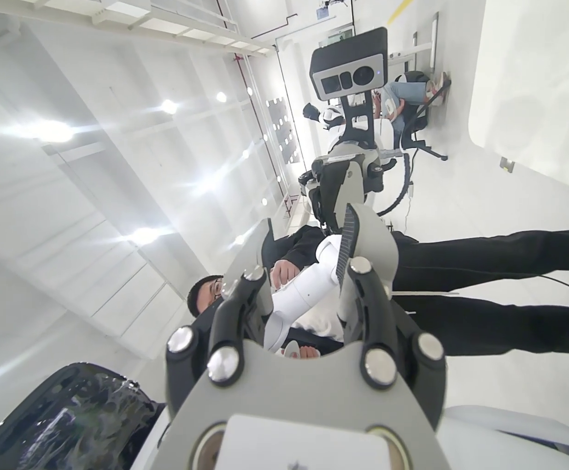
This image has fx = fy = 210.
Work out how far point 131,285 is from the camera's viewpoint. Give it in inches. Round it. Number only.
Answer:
188
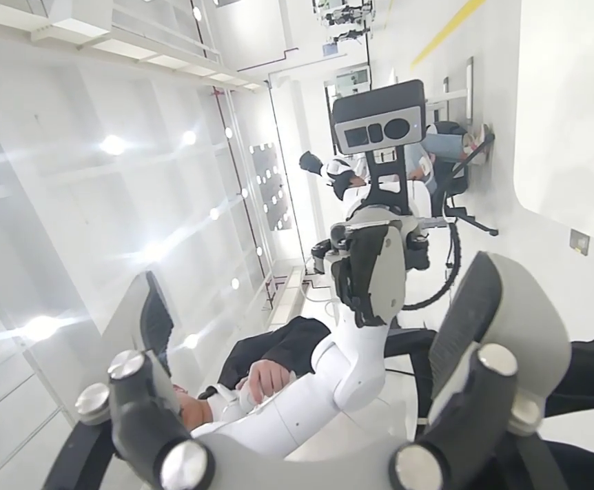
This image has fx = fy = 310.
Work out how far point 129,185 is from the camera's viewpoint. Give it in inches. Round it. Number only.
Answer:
213
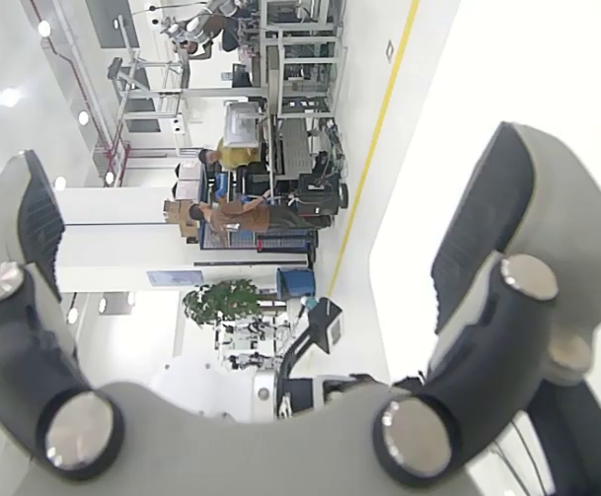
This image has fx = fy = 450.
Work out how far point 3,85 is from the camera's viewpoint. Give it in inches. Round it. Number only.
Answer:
219
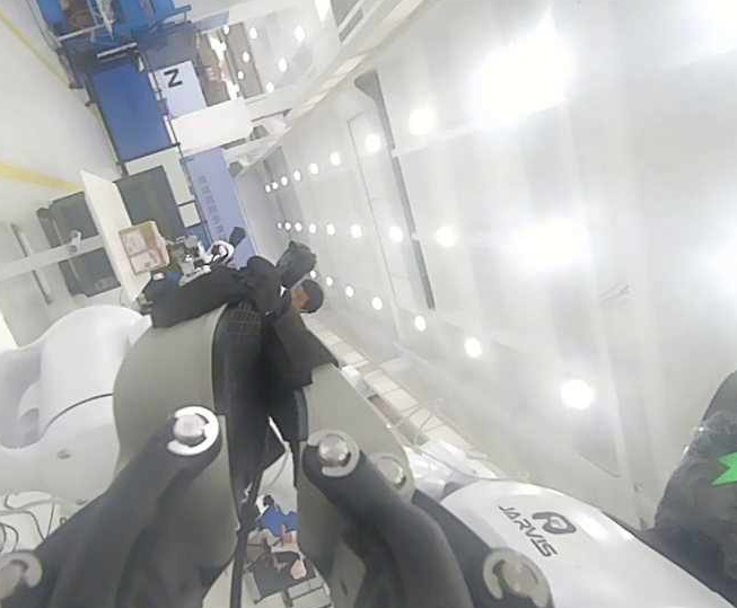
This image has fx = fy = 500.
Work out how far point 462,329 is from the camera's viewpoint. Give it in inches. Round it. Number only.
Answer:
263
